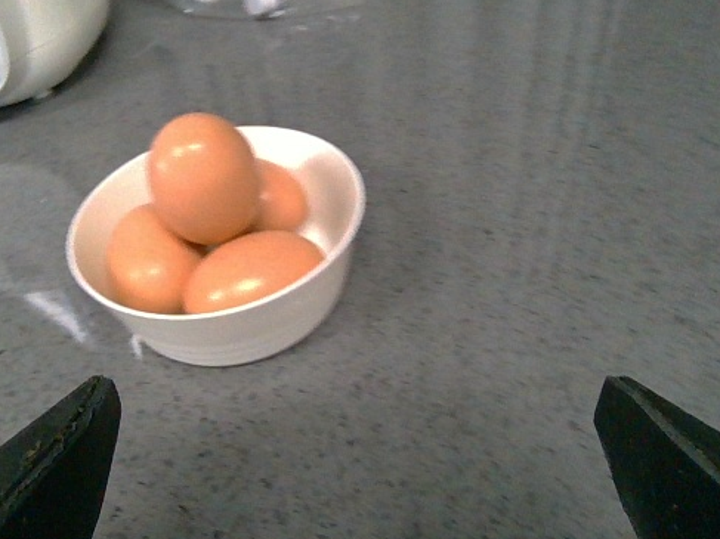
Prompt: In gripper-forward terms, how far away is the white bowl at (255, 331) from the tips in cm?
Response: 8.9 centimeters

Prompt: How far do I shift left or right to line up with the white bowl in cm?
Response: Left: 2.3 centimeters

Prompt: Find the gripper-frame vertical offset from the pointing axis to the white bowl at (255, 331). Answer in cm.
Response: Down: 5.3 centimeters

